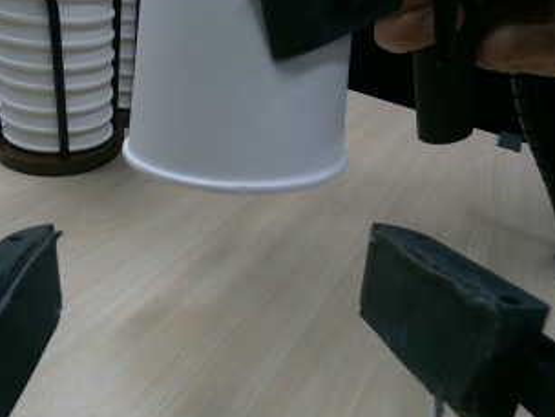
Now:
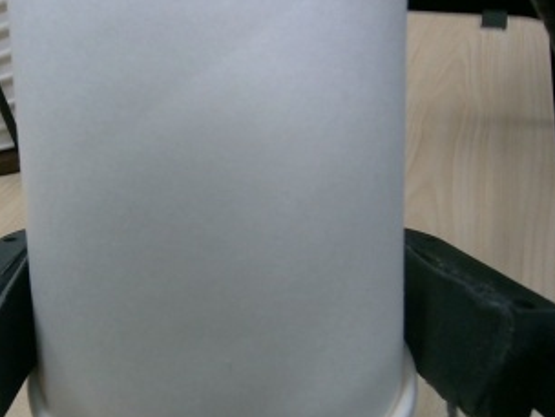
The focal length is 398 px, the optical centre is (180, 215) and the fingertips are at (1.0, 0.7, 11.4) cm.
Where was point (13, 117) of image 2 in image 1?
[68, 125]
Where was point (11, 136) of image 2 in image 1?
[60, 141]
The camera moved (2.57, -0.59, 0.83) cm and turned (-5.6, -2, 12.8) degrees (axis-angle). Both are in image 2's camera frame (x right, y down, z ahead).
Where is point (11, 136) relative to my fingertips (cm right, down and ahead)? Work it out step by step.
Match in image 1: (60, 141)
Lens distortion: small
Corrected for the turn = (60, 141) rotated by (5.6, 2, -12.8) degrees = (55, 129)
Disparity in x = 55 - 11 = 44 px
Pixels from centre = 55 - 180 = -125 px
Depth = (focal length * move right - pixels from centre * move ahead) / disparity = (398 * 2.57 - (-125) * 0.83) / 44 = (1022.86 - (-103.75)) / 44 = 1126.61 / 44 = 25.6 cm
Right of the camera = (x - centre x) * depth / focal length = (11 - 180) * 25.6 / 398 = -10.9 cm
Down from the camera = (y - centre y) * depth / focal length = (136 - 215) * 25.6 / 398 = -5.1 cm
From the fingertips = (right, down, depth) - fingertips = (-10.9, -5.1, 25.6) - (1.0, 0.7, 11.4) = (-11.9, -5.8, 14.2) cm
Is that point where the fingertips would close? no
